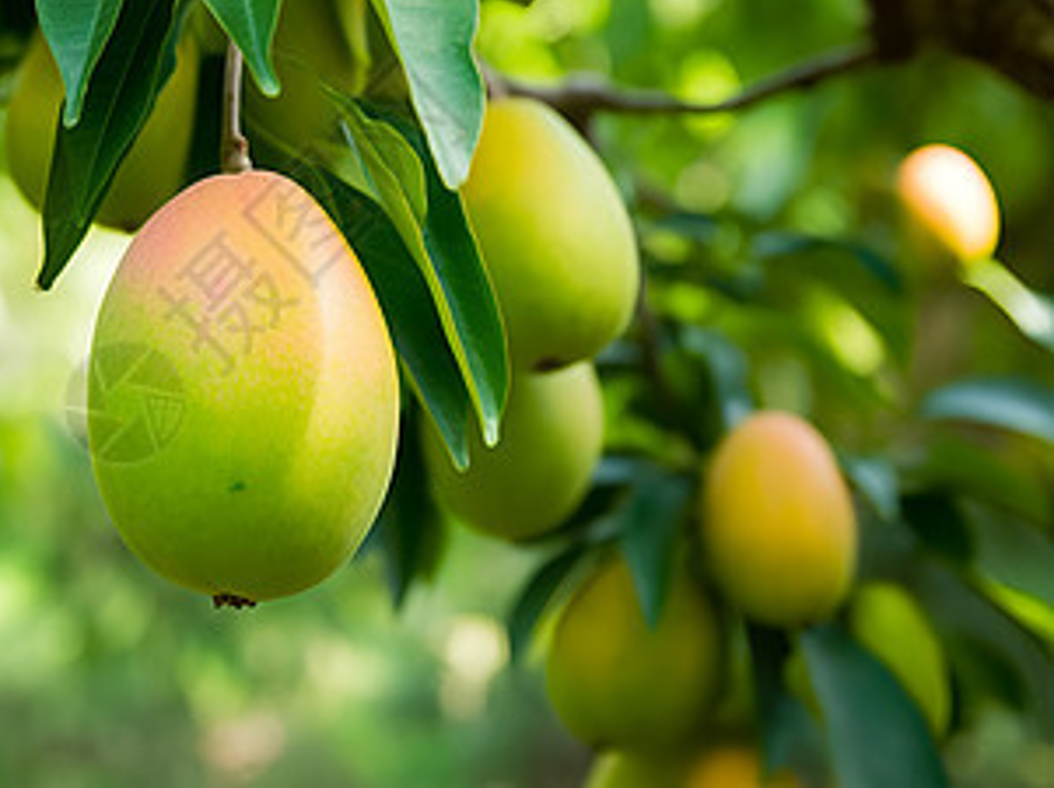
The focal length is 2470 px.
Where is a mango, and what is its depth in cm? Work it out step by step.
Pixel: (243, 394)
Opposite edges: (236, 176), (246, 604)
Size in the image = √((246 − 236)² + (604 − 176)²) = 428 px
True size ≈ 10.4 cm
Depth = focal length × true size / size in the image = 2470 × 10.4 / 428 = 60.0 cm
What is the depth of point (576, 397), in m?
0.833
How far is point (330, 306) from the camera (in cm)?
60.9
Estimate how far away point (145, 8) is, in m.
0.664
